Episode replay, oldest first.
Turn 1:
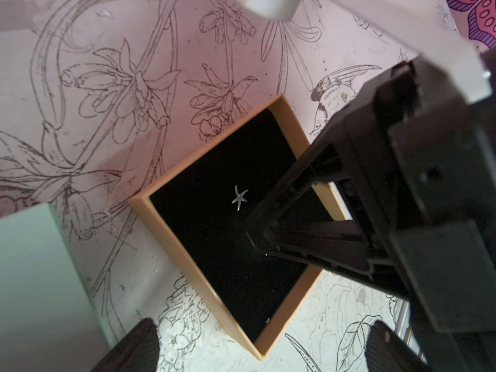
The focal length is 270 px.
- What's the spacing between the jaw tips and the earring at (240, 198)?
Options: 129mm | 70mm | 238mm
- 70mm
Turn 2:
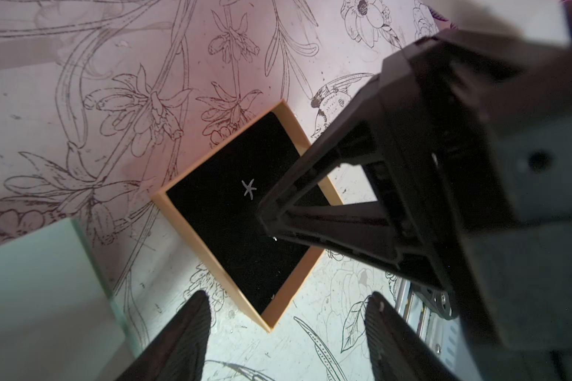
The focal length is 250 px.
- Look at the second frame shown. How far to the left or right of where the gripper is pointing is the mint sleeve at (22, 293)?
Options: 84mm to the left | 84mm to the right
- 84mm to the left
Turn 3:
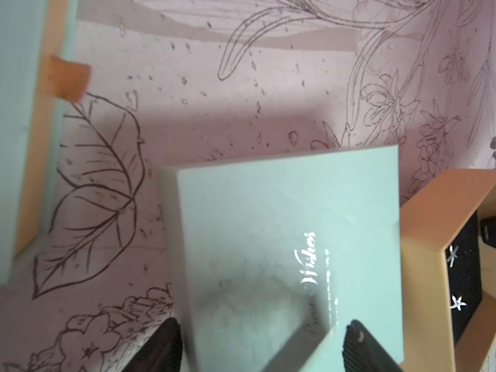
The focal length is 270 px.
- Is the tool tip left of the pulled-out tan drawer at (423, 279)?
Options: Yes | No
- Yes
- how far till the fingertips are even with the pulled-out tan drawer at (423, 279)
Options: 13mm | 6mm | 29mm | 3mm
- 29mm
